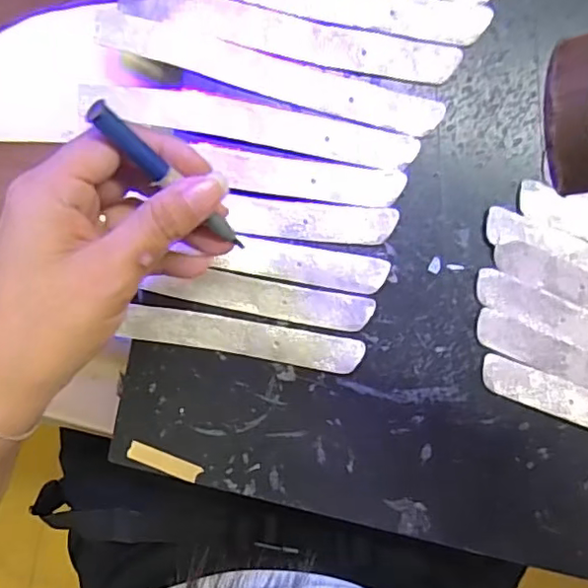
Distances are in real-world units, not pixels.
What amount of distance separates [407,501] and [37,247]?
228 millimetres

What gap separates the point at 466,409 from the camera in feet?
1.03

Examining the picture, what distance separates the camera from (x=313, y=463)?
314 millimetres

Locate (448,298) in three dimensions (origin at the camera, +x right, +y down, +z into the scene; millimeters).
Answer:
(77, 4, 315)

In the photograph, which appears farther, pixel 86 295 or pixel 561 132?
pixel 86 295

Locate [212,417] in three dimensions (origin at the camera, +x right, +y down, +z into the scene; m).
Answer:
(-0.045, 0.068, 0.314)

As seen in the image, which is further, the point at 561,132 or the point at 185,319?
the point at 185,319

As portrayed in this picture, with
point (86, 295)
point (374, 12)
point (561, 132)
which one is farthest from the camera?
point (374, 12)

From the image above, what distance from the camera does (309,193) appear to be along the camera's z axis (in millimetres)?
312

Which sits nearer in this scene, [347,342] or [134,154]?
[134,154]

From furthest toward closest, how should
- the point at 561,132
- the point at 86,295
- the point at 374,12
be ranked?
the point at 374,12
the point at 86,295
the point at 561,132

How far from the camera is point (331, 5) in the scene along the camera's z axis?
12.18 inches

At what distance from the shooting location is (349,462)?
12.38 inches

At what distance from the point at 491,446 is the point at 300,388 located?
4.07 inches

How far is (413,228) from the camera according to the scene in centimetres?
31.4

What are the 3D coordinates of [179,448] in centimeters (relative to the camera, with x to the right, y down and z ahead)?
(-6.3, 8.6, 31.4)

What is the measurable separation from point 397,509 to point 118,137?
0.763 feet

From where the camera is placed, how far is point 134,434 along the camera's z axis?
31.3 centimetres

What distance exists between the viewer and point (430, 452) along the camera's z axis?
0.32 meters

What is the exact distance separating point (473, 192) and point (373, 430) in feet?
0.43

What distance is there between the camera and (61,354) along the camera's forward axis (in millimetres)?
211

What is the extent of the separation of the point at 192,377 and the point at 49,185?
0.14m

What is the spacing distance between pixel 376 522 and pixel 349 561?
0.05 m
